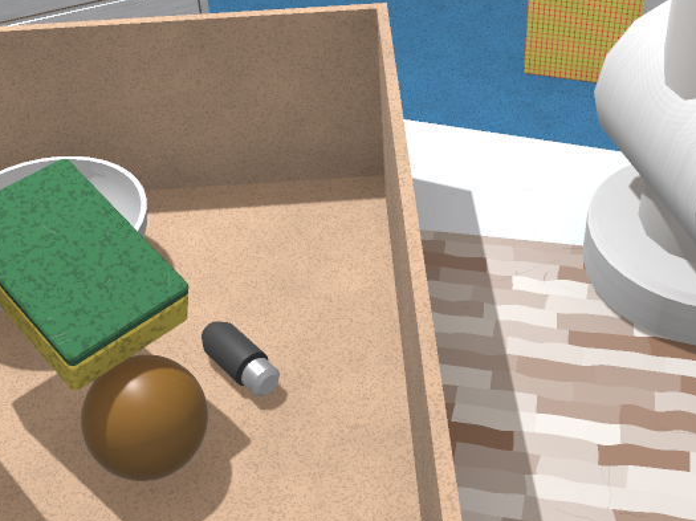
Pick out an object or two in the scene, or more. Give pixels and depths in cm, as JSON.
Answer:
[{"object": "ball", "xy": [145, 418], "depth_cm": 44.8}, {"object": "plug", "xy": [239, 357], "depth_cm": 51.3}, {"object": "sponge", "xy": [72, 272], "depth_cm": 46.3}]

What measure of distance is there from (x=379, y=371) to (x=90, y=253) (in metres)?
0.156

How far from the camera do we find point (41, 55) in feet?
1.910

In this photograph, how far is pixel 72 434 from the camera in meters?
0.507

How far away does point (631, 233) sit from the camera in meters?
0.546

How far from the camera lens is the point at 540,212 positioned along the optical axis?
618 mm

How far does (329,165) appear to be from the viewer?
0.641 metres

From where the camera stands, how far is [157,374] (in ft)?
1.507

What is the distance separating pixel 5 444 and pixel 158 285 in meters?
0.118

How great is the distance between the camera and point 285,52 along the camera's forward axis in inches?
23.10

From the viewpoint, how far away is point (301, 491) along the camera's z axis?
1.559 feet

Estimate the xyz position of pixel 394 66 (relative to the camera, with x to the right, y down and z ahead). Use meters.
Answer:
(0.024, -0.099, 0.523)

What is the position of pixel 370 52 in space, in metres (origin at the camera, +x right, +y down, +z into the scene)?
(0.013, -0.120, 0.589)
